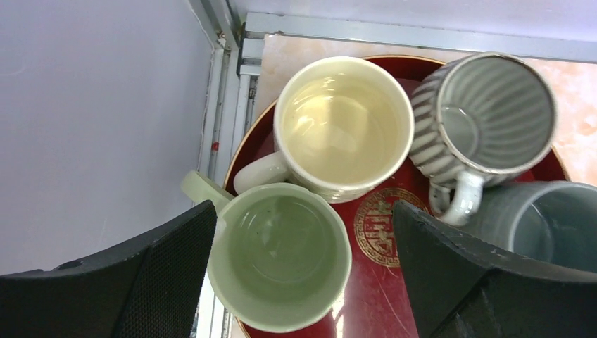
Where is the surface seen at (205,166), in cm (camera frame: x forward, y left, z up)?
(32.9, 10.6, 0.3)

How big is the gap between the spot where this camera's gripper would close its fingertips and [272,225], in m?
0.095

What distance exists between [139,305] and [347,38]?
0.300 metres

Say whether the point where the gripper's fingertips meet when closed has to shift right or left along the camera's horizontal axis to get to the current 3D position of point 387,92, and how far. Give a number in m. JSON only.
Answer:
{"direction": "right", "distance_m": 0.059}

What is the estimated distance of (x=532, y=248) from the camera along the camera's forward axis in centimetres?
26.4

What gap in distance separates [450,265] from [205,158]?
0.284 metres

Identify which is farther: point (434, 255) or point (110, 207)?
point (110, 207)

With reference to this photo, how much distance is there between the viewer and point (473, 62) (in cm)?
21.7

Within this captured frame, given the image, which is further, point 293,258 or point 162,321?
point 293,258

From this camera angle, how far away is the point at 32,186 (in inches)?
4.82

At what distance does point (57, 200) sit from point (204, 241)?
7.1 cm

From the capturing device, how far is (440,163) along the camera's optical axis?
0.219 m

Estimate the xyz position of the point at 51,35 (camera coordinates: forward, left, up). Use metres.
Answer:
(0.124, 0.104, 0.055)

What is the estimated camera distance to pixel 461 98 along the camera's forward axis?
0.897 feet

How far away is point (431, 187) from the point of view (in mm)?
256

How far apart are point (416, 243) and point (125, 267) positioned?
0.098 meters

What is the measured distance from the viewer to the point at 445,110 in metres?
0.281

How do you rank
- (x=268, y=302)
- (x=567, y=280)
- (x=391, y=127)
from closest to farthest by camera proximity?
(x=567, y=280) → (x=268, y=302) → (x=391, y=127)

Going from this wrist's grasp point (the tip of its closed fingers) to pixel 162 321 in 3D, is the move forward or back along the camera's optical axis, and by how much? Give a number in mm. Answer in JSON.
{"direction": "back", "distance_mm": 58}

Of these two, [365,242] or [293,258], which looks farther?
[365,242]

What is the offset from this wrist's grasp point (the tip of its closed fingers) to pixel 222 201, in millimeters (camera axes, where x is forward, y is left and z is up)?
(48, 53, -1)

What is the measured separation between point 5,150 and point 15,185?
0.014m

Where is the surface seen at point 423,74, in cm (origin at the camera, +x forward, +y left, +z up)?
(27.8, -11.0, 8.6)

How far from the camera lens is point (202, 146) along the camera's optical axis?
0.331 meters

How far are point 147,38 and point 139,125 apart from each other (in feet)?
0.191

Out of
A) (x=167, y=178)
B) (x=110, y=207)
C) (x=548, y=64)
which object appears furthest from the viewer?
(x=548, y=64)

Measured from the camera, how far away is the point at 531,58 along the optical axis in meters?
0.306
